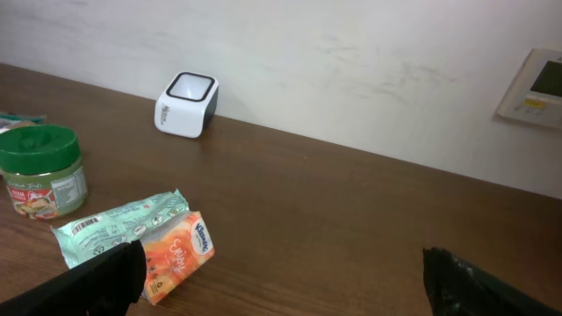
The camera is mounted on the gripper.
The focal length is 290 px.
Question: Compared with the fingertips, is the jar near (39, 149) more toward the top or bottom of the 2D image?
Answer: Top.

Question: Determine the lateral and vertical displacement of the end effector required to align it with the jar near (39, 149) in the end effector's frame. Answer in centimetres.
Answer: Left: 23.4 cm; down: 3.7 cm.

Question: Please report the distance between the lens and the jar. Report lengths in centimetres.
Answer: 27.5 cm.

